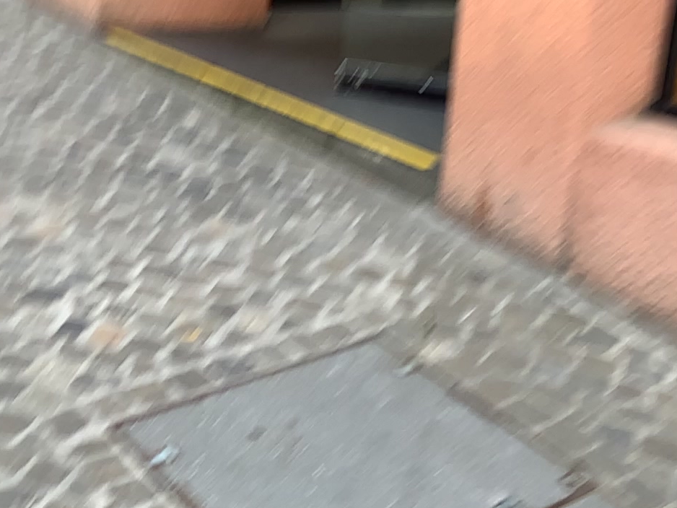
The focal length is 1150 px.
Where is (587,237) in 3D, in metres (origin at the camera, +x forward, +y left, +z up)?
(3.11, -0.67, 0.04)

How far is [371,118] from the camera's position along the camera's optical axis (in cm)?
399

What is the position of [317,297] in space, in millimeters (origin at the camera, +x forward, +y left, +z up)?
(2944, 55, -110)

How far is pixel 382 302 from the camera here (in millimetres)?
2935

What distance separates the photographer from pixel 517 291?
303 centimetres

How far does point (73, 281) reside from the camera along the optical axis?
9.69 feet

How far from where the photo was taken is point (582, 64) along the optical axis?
2.98 m

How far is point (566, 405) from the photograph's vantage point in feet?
8.34

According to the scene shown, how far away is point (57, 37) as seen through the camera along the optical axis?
4.94 m

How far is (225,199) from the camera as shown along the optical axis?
3.48m

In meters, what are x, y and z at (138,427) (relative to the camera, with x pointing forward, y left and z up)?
(2.38, 0.41, -0.35)

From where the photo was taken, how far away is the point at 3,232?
319 cm

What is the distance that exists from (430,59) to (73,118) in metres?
1.38

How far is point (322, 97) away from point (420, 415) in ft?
6.48
